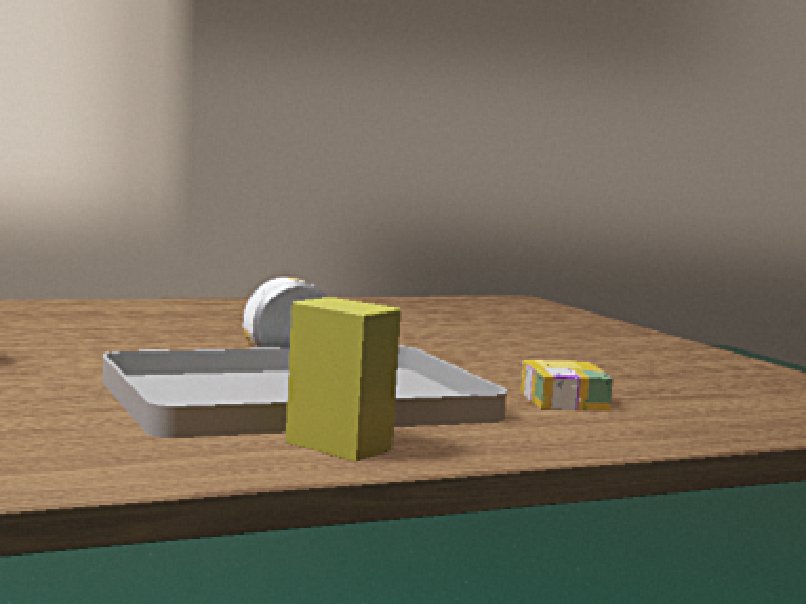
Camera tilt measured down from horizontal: 8 deg
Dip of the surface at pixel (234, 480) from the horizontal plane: 1 deg
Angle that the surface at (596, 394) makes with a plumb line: 0 deg
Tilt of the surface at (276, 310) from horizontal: 89 deg
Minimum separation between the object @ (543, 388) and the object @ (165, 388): 1.8 inches
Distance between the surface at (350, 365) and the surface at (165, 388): 9.9 inches
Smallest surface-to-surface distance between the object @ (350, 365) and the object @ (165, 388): 0.3 inches
